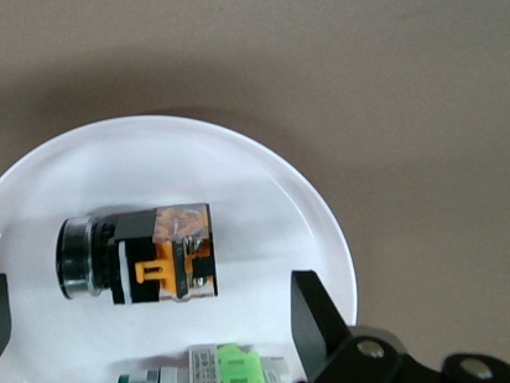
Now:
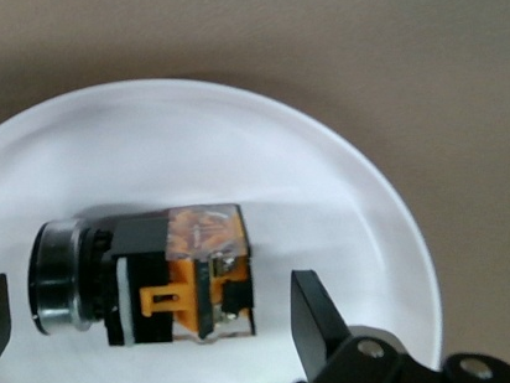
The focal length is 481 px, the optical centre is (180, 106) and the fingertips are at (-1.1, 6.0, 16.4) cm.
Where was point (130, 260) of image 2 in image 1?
[128, 243]
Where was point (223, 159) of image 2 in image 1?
[196, 170]
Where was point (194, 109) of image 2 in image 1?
[175, 135]
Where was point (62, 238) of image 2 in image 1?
[79, 230]
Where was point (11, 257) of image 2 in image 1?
[42, 244]
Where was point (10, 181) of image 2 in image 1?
[40, 189]
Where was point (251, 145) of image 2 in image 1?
[217, 161]
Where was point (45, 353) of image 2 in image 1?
[67, 317]
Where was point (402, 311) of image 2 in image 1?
[330, 279]
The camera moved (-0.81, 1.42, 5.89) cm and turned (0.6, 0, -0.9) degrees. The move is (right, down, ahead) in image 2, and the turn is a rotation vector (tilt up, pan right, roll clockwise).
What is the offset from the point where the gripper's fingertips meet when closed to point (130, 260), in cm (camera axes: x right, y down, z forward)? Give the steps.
Same point in image 1: (128, 243)
Lens distortion: small
With the camera's turn undone = (128, 243) rotated by (-0.6, 0, 0.9) degrees = (126, 248)
Parallax in y = 248 − 260 = -12 px
Pixels from centre = 248 − 106 = 142 px
Depth = (focal length × move down − pixels from centre × move ahead) ÷ parallax = (481 × 1.42 − 142 × 5.89) ÷ (-12) = (683.02 − 836.38) ÷ (-12) = -153.36 ÷ (-12) = 12.8 cm
Right of the camera = (x − centre x) × depth ÷ focal length = (130 − 180) × 12.8 ÷ 481 = -1.3 cm
Down from the camera = (y − centre y) × depth ÷ focal length = (260 − 106) × 12.8 ÷ 481 = 4.1 cm
Offset = (right, down, depth) − fingertips = (-1.3, 4.1, 12.8) − (-1.1, 6.0, 16.4) = (-0.2, -1.9, -3.6) cm
Would closing now pinch that exact spot? no
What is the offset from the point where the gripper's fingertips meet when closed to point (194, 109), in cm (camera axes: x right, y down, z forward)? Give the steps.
Same point in image 1: (175, 135)
Lens distortion: small
With the camera's turn undone = (175, 135) rotated by (-0.6, 0, 0.9) degrees = (175, 140)
Parallax in y = 140 − 109 = 31 px
Pixels from centre = 140 − 106 = 34 px
Depth = (focal length × move down − pixels from centre × move ahead) ÷ parallax = (481 × 1.42 − 34 × 5.89) ÷ 31 = (683.02 − 200.26) ÷ 31 = 482.76 ÷ 31 = 15.6 cm
Right of the camera = (x − centre x) × depth ÷ focal length = (194 − 180) × 15.6 ÷ 481 = 0.5 cm
Down from the camera = (y − centre y) × depth ÷ focal length = (109 − 106) × 15.6 ÷ 481 = 0.1 cm
Offset = (right, down, depth) − fingertips = (0.5, 0.1, 15.6) − (-1.1, 6.0, 16.4) = (1.6, -5.9, -0.8) cm
Would closing now pinch that exact spot? no
